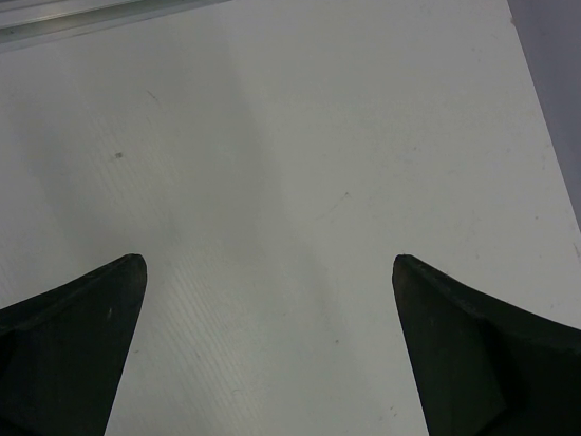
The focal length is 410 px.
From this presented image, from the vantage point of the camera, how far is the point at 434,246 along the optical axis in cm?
40.1

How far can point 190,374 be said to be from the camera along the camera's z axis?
286 mm

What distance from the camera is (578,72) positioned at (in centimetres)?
47.1

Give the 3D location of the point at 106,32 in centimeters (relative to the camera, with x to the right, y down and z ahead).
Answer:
(-12.5, -12.6, 27.5)

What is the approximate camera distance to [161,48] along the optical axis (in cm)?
29.1

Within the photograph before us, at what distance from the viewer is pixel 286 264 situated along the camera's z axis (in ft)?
1.07

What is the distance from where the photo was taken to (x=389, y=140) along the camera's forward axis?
38.2 centimetres

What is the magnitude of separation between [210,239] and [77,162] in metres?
0.10

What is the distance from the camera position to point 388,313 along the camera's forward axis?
0.37 metres

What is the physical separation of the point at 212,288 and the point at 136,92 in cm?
14.7

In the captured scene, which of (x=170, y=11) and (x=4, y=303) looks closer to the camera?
(x=4, y=303)

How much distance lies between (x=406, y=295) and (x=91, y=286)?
3.77 inches

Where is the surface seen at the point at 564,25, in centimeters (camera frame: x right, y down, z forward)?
(31.4, -22.0, 46.8)

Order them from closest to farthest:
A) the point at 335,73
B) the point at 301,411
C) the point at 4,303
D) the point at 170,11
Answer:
the point at 4,303 → the point at 170,11 → the point at 301,411 → the point at 335,73

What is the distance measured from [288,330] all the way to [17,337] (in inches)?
10.15

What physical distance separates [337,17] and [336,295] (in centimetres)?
24.4

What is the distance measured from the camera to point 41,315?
0.293 ft

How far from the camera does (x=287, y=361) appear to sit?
0.32m

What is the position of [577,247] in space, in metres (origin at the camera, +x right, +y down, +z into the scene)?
(0.360, 0.037, 0.514)

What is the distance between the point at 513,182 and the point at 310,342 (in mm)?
305

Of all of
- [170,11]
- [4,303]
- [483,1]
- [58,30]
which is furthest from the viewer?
[483,1]

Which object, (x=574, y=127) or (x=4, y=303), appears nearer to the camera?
(x=4, y=303)
